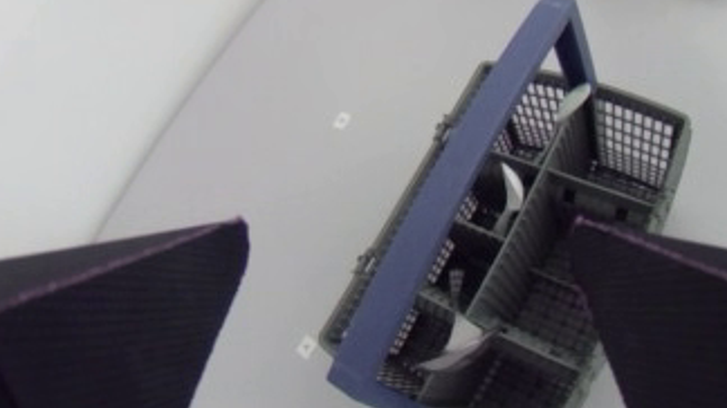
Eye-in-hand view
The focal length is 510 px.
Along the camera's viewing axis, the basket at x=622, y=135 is 31.0 centimeters out.
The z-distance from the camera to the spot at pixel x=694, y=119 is 35.7 centimeters.
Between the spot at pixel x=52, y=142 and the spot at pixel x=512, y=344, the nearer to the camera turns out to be the spot at pixel x=512, y=344.
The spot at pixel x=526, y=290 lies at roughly 32.9 centimeters from the camera.
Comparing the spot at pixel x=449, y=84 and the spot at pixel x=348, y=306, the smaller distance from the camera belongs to the spot at pixel x=348, y=306.
